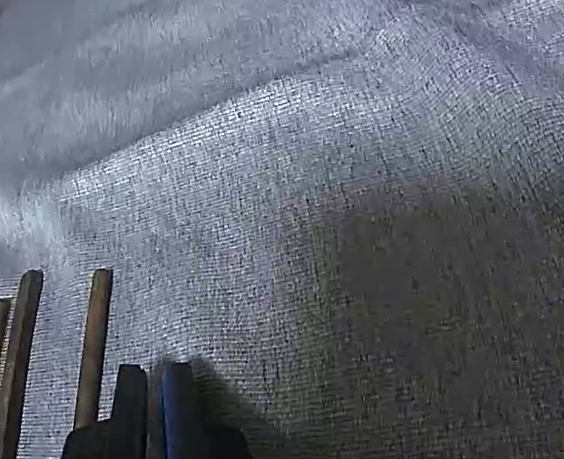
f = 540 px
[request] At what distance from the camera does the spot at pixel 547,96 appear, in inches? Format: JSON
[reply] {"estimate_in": 4.8}
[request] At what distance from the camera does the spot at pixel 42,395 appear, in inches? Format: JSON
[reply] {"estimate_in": 5.5}
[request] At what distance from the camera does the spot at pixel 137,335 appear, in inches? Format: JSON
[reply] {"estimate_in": 5.4}
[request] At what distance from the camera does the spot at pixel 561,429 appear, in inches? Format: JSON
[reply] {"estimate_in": 3.4}
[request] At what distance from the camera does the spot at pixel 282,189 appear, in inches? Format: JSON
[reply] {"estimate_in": 5.7}
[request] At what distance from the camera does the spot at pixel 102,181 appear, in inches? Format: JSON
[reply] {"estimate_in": 7.0}
